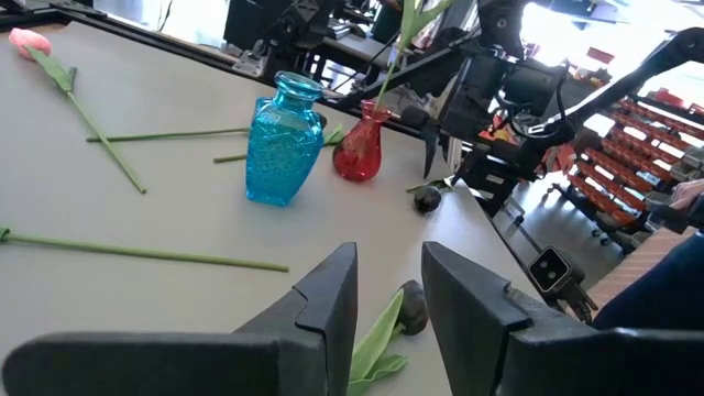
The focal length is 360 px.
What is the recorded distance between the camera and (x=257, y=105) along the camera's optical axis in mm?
350

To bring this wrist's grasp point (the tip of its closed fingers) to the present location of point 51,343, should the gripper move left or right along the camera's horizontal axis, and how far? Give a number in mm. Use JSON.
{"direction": "left", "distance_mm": 40}

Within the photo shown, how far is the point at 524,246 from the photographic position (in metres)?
2.806

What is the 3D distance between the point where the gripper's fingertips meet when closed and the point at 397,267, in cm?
26.3

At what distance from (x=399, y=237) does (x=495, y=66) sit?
11.72 inches

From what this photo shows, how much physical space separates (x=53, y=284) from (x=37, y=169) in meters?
0.132

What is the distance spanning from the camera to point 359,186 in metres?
0.487

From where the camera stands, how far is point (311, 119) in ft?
1.117

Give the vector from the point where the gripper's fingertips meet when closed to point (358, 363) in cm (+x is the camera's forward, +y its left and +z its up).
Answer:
(12.8, 0.8, -8.9)

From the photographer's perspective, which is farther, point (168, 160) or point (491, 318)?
point (168, 160)

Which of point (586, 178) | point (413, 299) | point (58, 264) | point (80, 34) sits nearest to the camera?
point (58, 264)

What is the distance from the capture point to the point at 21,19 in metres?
0.533

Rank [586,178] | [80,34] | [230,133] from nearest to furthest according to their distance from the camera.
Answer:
[230,133], [80,34], [586,178]

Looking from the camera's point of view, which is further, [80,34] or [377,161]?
[80,34]

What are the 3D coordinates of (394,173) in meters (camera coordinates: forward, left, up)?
(0.575, -0.064, 0.046)

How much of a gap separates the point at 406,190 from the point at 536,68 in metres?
0.256

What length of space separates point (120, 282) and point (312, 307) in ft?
0.755

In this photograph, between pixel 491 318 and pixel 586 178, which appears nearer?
pixel 491 318

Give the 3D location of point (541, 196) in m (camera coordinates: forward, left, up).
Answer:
(4.064, -2.141, 0.061)

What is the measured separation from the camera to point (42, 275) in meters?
0.220

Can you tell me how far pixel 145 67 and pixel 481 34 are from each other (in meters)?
0.514

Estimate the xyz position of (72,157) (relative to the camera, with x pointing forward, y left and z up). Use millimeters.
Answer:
(320, 257, 40)

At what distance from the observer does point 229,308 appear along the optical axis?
25.2 cm

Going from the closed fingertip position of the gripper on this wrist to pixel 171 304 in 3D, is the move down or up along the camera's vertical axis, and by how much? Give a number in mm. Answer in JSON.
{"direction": "down", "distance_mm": 50}

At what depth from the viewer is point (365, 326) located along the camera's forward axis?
285 millimetres

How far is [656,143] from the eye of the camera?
3322 millimetres

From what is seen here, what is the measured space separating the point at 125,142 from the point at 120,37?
38.4cm
